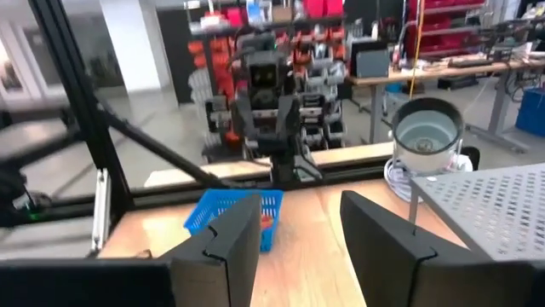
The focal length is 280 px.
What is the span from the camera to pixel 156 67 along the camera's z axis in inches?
168.10

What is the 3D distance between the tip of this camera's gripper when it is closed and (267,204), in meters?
0.42

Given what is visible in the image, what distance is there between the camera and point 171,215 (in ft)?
1.89

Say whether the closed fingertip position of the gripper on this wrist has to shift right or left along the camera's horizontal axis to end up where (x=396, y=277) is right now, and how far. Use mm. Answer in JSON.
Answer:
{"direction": "right", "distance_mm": 19}

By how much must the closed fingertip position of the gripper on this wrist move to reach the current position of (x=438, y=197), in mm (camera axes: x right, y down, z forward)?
(180, 31, 208)

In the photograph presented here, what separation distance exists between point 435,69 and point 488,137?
3.429ft

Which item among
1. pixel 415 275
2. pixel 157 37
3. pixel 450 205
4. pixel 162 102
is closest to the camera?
pixel 415 275

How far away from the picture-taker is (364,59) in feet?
6.70

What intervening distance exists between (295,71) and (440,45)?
116.70 inches

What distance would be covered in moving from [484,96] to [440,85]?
0.57 m

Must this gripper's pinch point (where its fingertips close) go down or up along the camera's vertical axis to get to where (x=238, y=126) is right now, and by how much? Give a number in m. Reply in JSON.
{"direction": "up", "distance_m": 0.060}

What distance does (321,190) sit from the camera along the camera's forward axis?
1.993 ft

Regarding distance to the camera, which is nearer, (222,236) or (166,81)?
(222,236)

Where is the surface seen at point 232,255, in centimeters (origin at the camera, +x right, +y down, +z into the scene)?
(-0.9, 2.3, 6.2)

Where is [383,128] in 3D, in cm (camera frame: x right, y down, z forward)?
(121.1, -28.8, 303.1)

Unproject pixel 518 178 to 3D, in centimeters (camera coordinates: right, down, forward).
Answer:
(29.9, 3.0, 33.3)

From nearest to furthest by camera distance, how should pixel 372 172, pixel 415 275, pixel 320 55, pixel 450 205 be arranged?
pixel 415 275 < pixel 450 205 < pixel 372 172 < pixel 320 55

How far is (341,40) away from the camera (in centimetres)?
208.4

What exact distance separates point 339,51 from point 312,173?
177.1 centimetres

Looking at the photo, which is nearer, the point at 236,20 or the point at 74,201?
the point at 74,201

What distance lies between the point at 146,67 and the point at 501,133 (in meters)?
4.64

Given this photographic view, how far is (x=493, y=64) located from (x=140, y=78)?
4.46m

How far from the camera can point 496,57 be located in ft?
7.35

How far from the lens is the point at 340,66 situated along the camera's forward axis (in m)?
2.12

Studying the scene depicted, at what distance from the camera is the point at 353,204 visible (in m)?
0.09

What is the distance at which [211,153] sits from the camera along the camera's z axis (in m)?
2.55

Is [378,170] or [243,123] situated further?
[378,170]
